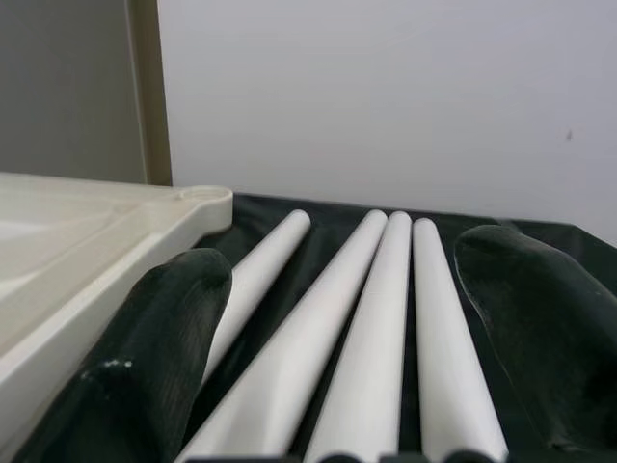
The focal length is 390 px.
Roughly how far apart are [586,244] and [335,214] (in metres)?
0.309

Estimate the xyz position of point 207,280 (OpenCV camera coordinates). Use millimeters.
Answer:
(-22, 11, 83)

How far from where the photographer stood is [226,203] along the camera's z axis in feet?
1.344

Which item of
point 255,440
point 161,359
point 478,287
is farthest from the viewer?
point 255,440

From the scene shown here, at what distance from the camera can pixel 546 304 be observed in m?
0.069

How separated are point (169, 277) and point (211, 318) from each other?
15mm

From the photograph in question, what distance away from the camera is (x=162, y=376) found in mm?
63

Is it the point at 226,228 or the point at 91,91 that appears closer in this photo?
the point at 226,228

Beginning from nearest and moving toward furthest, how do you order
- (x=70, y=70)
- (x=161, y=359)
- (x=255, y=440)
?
(x=161, y=359) → (x=255, y=440) → (x=70, y=70)

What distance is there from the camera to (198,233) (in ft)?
1.238

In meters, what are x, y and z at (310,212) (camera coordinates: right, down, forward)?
(0.001, -0.019, 0.491)

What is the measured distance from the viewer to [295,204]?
0.506 metres

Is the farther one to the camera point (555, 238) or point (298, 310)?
point (555, 238)

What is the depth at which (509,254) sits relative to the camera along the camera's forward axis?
0.264 feet

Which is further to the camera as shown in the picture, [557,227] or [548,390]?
[557,227]

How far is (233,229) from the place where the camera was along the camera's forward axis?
418 mm

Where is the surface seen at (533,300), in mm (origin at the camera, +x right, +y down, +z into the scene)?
(41, 13, 71)

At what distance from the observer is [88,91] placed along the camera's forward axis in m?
0.813

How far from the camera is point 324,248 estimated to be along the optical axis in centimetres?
40.8

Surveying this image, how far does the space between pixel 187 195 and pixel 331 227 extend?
165mm

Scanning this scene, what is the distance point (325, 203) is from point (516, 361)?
445mm

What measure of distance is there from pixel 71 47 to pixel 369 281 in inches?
32.81

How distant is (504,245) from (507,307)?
1.3cm
